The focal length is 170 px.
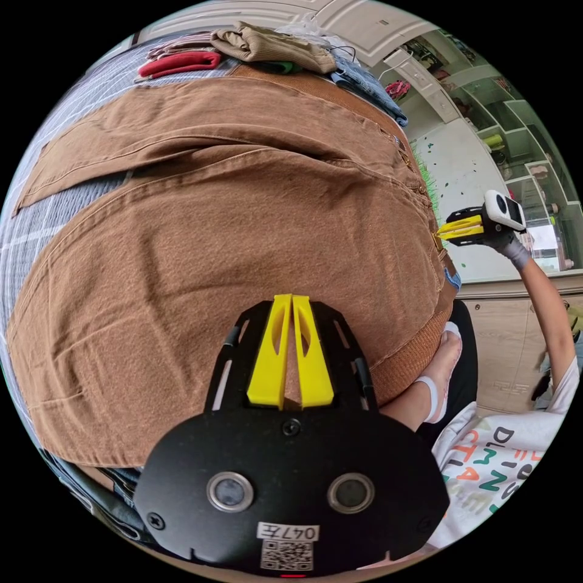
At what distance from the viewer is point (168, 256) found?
0.810ft

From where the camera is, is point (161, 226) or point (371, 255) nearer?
point (161, 226)

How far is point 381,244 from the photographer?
0.44m

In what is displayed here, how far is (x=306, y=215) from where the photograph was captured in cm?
36.3

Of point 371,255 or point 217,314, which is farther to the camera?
point 371,255

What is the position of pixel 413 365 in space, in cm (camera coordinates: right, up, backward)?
(43.5, -25.0, -49.9)

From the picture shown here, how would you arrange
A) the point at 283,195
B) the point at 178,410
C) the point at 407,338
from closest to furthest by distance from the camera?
1. the point at 178,410
2. the point at 283,195
3. the point at 407,338

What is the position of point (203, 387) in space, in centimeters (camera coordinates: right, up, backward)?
(-16.3, -16.4, -26.1)

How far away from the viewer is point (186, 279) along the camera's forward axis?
0.851ft

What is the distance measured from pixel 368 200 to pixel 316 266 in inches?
11.16

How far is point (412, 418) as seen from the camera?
0.40 meters

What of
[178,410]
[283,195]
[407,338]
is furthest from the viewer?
[407,338]

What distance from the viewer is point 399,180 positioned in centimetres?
52.1

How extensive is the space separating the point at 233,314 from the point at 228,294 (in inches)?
1.42

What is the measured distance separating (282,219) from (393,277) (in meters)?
0.35

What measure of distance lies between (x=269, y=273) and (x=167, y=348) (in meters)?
0.23

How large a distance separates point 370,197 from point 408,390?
678mm

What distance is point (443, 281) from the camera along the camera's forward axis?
0.56 m

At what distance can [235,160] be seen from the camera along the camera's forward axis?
10.32 inches

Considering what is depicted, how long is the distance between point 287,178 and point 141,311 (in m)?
0.39

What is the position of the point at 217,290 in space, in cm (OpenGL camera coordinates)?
(-13.2, 1.1, -28.3)

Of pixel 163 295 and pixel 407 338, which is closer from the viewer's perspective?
pixel 163 295

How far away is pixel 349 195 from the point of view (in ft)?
1.30
